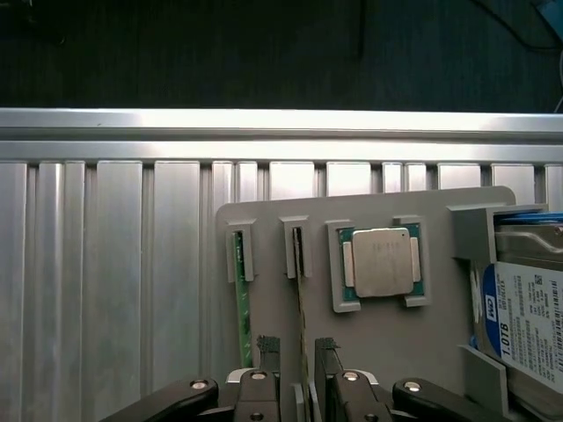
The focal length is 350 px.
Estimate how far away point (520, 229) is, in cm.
18.3
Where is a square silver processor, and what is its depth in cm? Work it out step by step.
Pixel: (382, 250)
Opposite edges: (380, 228), (385, 296)
Span in pixels = √((385 − 380)² + (296 − 228)²) = 68 px
Physical span ≈ 4.3 cm
Distance from the camera = focal length × physical span / span in pixels = 350 × 4.3 / 68 = 22.1 cm
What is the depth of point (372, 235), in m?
0.22
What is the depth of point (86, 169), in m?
0.24
